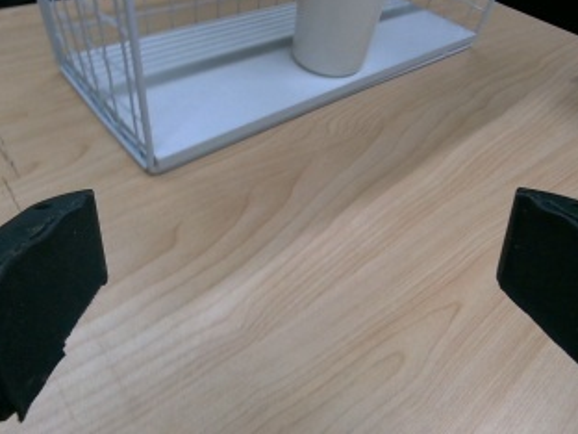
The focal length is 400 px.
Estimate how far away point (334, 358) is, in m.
0.20
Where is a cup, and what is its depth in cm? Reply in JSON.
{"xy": [339, 12], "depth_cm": 29.7}
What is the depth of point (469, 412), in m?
0.19
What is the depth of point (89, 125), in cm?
29.3
